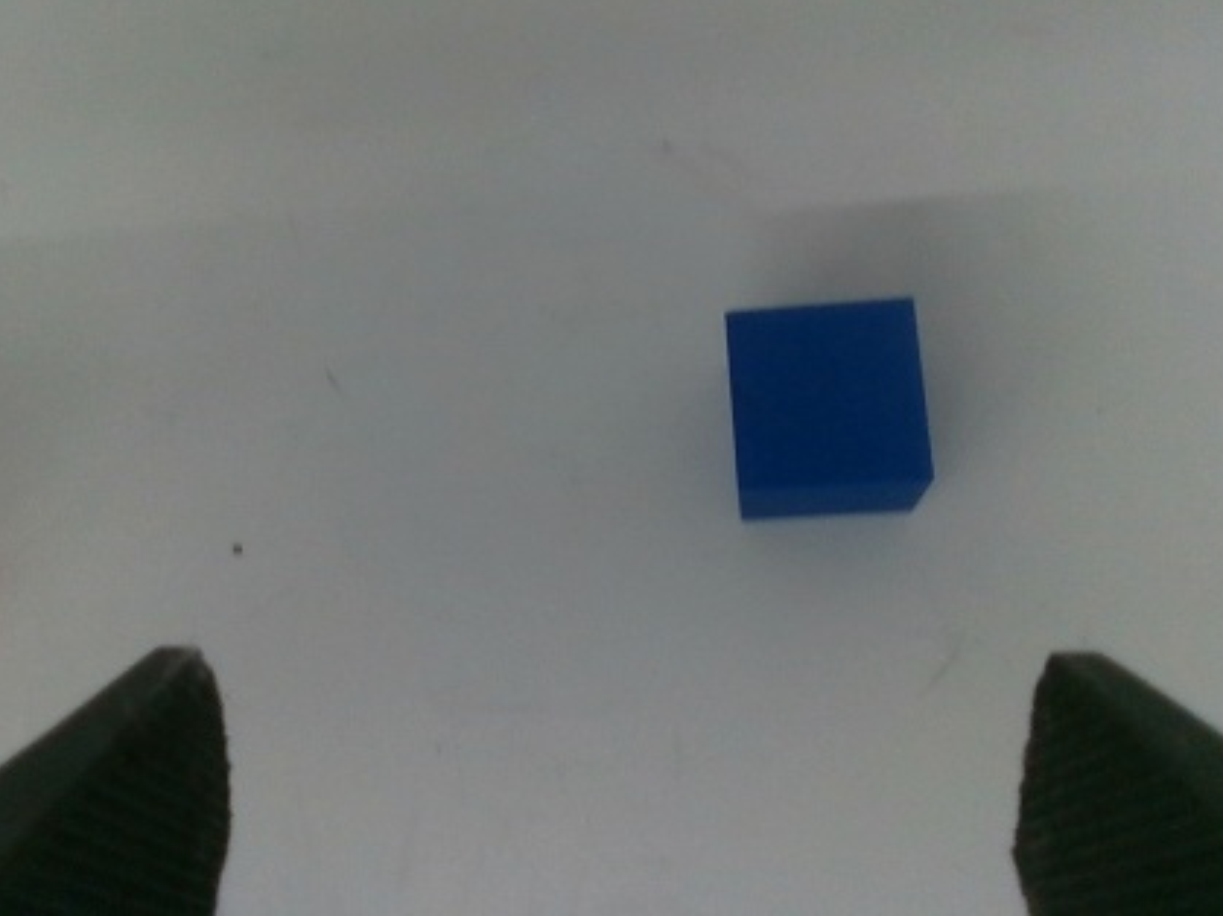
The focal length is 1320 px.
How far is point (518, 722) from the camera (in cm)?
37.3
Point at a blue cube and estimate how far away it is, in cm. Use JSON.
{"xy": [824, 360], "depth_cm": 34.2}
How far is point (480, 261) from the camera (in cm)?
41.5
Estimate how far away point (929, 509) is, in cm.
37.1
